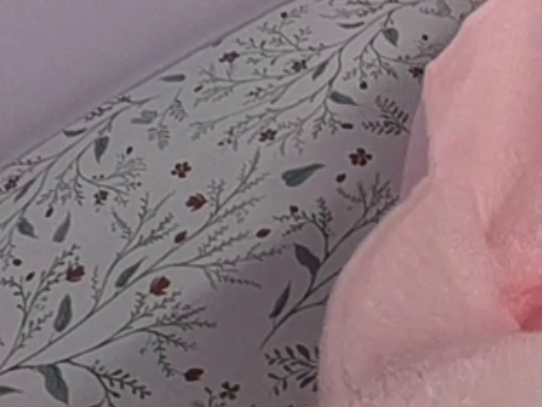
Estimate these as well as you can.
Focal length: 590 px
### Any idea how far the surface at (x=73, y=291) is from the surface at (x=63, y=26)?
Around 25cm

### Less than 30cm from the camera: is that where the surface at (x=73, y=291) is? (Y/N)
N

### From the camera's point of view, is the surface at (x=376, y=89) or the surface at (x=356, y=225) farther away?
The surface at (x=376, y=89)

